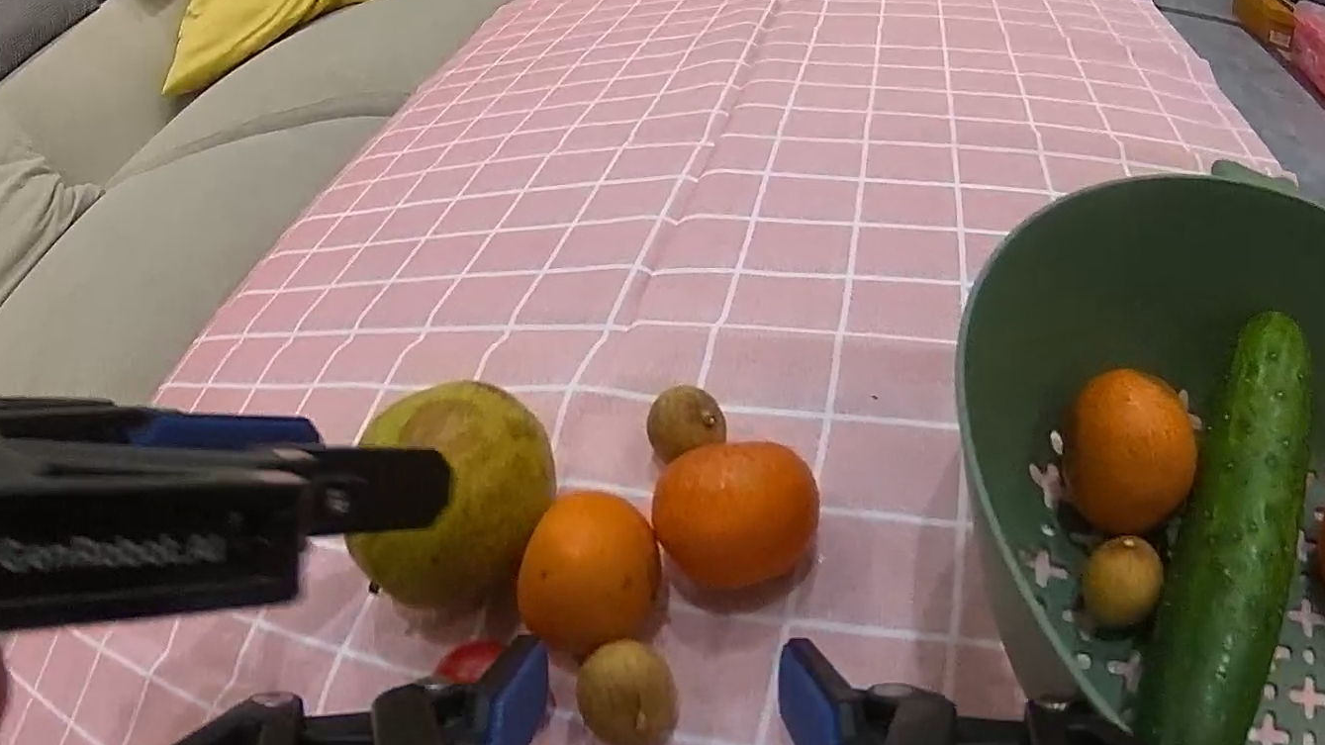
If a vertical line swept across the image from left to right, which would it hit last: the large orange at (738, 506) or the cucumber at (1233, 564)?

the cucumber

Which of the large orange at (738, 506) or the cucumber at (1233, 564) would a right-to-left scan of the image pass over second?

the large orange

